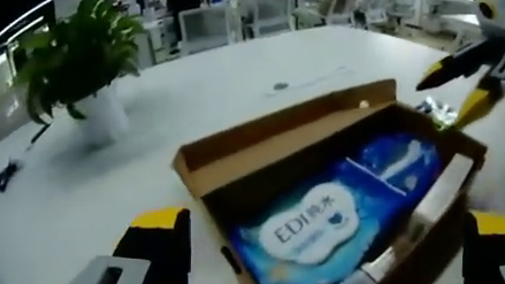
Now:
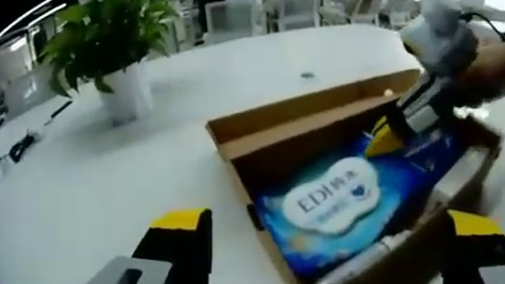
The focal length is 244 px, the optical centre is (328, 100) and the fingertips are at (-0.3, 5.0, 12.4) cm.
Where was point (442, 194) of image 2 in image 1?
[422, 216]
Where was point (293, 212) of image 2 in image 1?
[270, 242]
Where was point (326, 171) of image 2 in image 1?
[301, 199]
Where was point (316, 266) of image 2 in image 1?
out of view
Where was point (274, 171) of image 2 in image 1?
[248, 202]
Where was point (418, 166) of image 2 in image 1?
[396, 188]
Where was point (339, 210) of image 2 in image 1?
[317, 239]
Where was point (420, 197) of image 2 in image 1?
[400, 220]
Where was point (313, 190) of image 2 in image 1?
[289, 219]
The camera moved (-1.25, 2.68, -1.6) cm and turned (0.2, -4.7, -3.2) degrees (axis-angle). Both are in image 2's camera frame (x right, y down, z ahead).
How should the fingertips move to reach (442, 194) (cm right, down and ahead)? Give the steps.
Same point in image 1: (422, 216)
Lens distortion: too large to triangulate
Depth ≈ 21.1 cm
Right of the camera ≈ 11.3 cm
Down from the camera ≈ 9.4 cm
From the fingertips = (right, down, depth) - fingertips = (11.3, 9.4, 21.1) - (-0.3, 5.0, 12.4) = (11.6, 4.4, 8.7) cm
Is that point where the fingertips would close? no
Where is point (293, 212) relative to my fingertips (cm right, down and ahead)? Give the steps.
Same point in image 1: (270, 242)
Lens distortion: too large to triangulate
Depth ≈ 22.7 cm
Right of the camera ≈ -3.5 cm
Down from the camera ≈ 11.3 cm
From the fingertips = (right, down, depth) - fingertips = (-3.5, 11.3, 22.7) - (-0.3, 5.0, 12.4) = (-3.2, 6.3, 10.3) cm
Is that point where the fingertips would close? no
